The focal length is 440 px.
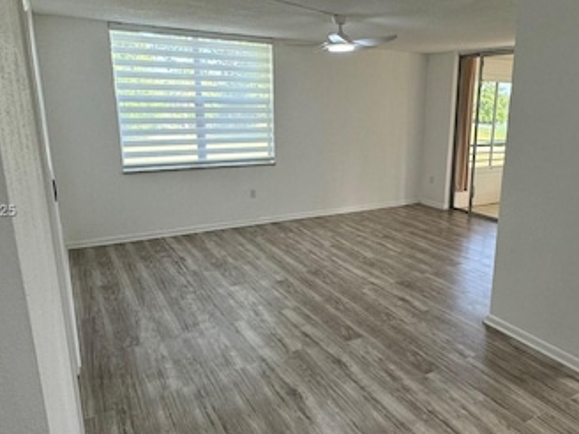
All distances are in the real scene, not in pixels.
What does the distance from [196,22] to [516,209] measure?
3539 millimetres

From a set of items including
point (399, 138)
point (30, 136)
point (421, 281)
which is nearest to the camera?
point (30, 136)

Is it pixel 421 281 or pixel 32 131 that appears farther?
pixel 421 281

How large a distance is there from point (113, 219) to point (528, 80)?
14.5 ft

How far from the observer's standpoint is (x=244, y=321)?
11.0ft

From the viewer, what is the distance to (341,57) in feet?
19.3

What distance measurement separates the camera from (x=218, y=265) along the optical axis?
14.7ft

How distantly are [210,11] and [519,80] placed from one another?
266 centimetres

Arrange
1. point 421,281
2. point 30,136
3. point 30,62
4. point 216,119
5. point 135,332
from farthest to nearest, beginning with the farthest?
point 216,119 → point 421,281 → point 135,332 → point 30,62 → point 30,136

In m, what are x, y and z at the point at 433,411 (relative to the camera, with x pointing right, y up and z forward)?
(0.79, -1.04, 2.25)

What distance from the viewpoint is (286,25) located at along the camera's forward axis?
441cm

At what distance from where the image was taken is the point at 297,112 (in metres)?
5.78

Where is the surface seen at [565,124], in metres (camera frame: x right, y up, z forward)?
(1.66, 0.55, 2.36)

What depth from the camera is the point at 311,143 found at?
5.97m

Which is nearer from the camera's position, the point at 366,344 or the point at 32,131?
the point at 32,131

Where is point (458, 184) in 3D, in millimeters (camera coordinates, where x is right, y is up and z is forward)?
(2649, 509, 6388)

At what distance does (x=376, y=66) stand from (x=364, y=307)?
3943 millimetres

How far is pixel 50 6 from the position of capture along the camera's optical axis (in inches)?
159

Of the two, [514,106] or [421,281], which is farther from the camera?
[421,281]

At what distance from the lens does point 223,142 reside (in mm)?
5509

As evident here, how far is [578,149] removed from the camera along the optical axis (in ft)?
7.57

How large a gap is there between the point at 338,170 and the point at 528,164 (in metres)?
3.71

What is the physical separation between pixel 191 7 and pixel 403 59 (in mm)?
3528
